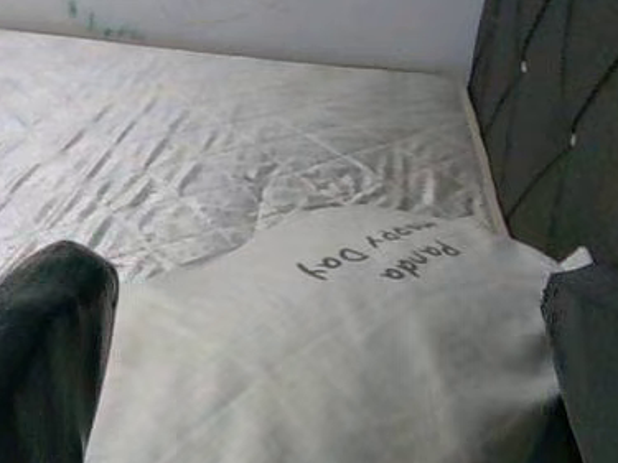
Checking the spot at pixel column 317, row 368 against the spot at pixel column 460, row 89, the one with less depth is the spot at pixel column 317, row 368.
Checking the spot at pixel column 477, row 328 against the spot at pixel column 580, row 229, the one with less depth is the spot at pixel column 477, row 328.
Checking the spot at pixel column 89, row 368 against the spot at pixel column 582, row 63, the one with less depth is the spot at pixel column 89, row 368.
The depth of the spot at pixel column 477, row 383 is forty-four centimetres.
